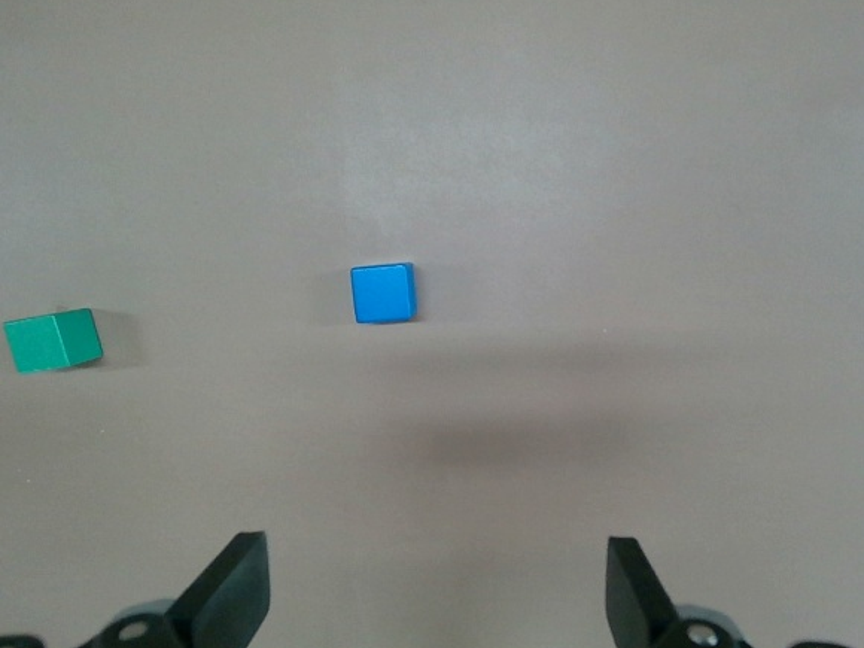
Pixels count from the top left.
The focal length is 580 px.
Prompt: Exercise: find the lateral displacement from the fingertips to the blue block seen at 382,288. Report lengths in inches. Return JSON. Count right as positive.
Response: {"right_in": -2.9}

Prompt: What's the along-axis gap between the gripper tips and the blue block seen at 382,288? Report lengths in inches. Return JSON.
Response: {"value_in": 14.1}

Prompt: What up/down adjustment of the end effector, in its own frame, centers it on the blue block seen at 382,288? Report lengths in inches. Return JSON. Positive means down.
Response: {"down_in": -2.5}

